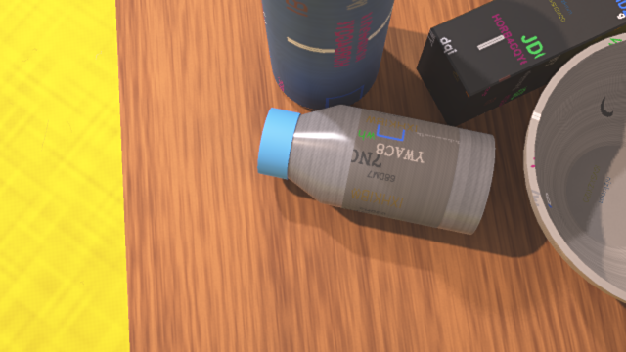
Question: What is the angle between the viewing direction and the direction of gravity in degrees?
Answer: around 15 deg

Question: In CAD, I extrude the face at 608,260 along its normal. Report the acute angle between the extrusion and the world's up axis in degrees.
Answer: around 48 deg

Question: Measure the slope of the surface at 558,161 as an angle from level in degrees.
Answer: around 48 deg

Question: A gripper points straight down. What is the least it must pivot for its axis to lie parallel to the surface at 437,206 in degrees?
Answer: around 39 deg

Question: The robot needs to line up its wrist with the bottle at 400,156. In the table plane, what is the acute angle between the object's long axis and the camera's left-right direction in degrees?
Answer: around 12 deg

